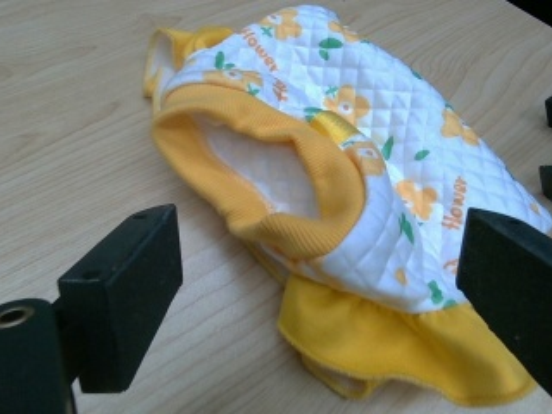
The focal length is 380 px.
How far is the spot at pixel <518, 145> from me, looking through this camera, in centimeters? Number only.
24.8
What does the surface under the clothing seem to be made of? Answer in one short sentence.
It seems to be made of light wood or a wood-look laminate.
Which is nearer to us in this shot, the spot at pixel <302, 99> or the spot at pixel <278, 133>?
spot at pixel <278, 133>
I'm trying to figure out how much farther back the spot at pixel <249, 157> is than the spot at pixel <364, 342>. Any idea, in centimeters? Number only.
3.1
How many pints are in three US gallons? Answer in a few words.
24 pints
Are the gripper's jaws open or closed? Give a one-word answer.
Open
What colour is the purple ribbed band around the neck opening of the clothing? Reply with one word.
Yellow
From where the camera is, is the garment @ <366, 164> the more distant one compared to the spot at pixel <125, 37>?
no
